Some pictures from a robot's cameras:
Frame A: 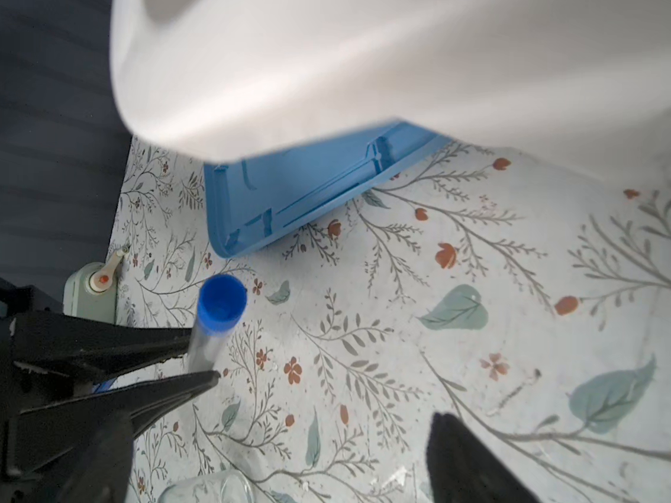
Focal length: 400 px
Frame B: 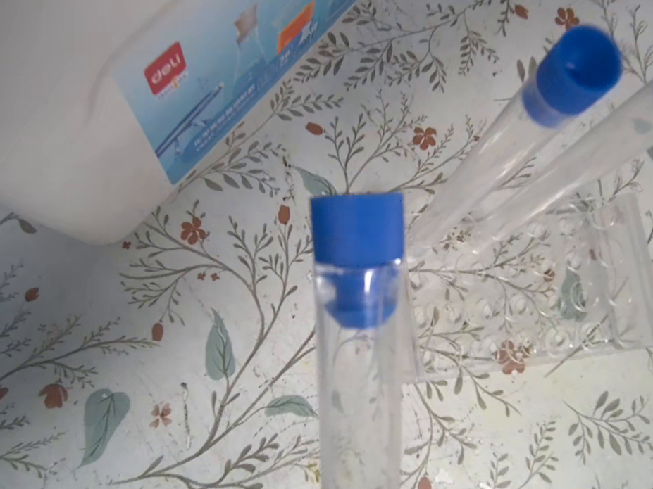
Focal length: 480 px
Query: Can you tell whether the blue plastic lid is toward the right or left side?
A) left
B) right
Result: B
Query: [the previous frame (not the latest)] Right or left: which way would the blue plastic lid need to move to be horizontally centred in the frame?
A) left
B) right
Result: B
